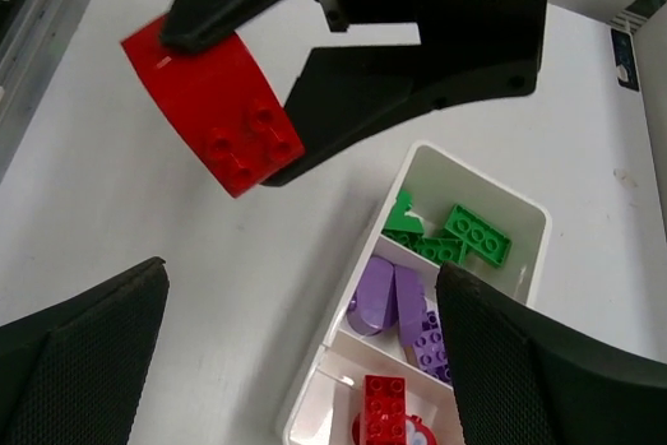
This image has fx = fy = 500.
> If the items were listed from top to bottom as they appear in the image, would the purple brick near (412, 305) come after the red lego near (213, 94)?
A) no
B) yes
B
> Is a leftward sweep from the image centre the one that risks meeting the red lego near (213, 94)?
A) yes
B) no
A
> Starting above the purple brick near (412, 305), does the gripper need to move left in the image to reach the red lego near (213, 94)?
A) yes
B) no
A
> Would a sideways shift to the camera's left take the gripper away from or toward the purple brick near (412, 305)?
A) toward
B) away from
B
